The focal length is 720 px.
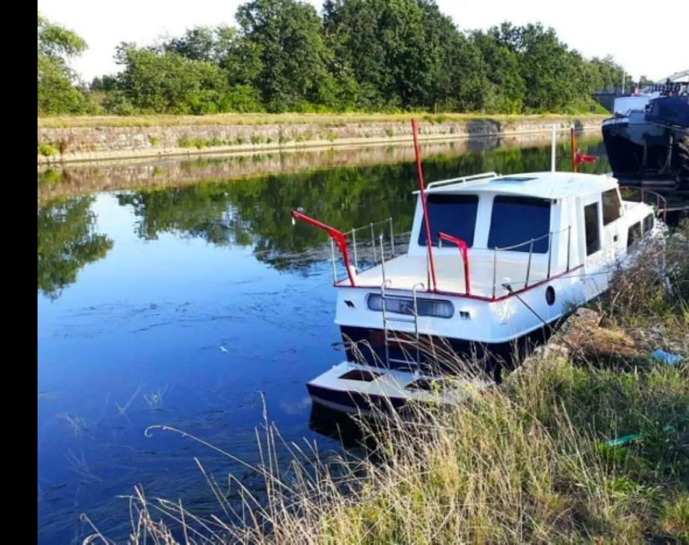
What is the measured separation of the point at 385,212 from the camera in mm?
23188

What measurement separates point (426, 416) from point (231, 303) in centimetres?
708

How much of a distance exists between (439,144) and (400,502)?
5488cm

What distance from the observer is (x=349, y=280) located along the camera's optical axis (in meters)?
8.98

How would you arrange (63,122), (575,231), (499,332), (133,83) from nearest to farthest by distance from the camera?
1. (499,332)
2. (575,231)
3. (63,122)
4. (133,83)

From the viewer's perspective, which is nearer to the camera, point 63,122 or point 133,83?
point 63,122

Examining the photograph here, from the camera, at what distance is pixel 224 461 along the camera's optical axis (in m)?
7.60

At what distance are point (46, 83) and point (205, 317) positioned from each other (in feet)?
140

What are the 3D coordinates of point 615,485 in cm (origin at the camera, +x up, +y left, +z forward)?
(-140, -178, 471)

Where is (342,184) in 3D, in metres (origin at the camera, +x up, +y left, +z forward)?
(3.67, 0.10, 30.11)

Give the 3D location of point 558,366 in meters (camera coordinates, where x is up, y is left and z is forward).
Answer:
(-0.87, -1.97, 6.61)

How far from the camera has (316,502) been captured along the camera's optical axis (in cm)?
604

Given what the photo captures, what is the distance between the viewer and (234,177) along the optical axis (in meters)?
34.4

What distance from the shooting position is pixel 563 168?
3900 cm

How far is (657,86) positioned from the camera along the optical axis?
35344mm

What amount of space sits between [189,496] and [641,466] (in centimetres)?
414

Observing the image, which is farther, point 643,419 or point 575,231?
point 575,231

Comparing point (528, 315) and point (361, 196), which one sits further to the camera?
point (361, 196)

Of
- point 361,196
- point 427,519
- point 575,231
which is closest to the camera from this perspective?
point 427,519

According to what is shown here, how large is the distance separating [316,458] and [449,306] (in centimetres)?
232

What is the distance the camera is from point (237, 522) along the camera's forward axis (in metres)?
6.39

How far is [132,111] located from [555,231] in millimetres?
49939

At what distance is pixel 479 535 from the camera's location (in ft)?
14.7
